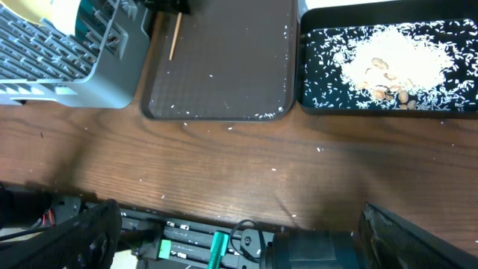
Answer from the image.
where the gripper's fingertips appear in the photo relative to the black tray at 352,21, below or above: below
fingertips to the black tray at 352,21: right by 19.4cm / up by 7.5cm / forward by 38.0cm
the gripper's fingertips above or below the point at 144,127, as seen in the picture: below
